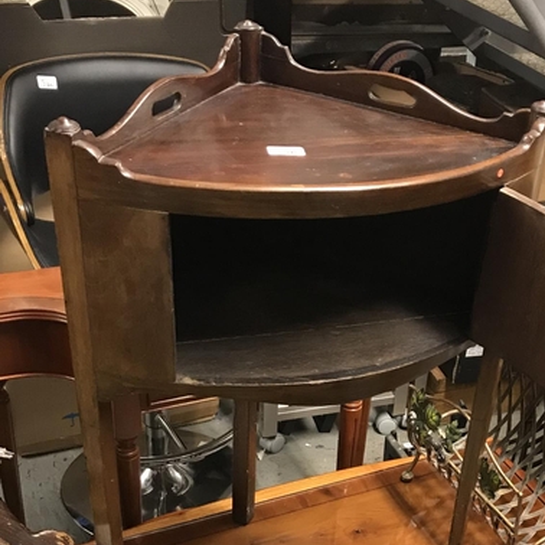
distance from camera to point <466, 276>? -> around 1.45 m
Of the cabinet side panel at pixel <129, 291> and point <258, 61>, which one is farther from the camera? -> point <258, 61>
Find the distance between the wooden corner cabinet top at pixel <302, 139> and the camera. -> around 1.32 m
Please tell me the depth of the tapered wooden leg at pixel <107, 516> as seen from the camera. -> around 1.40 m
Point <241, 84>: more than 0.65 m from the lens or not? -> yep
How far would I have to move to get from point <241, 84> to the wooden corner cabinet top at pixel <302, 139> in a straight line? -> around 0.20 m
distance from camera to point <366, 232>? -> around 1.53 m
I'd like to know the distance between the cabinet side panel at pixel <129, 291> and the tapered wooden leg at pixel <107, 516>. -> around 0.32 m
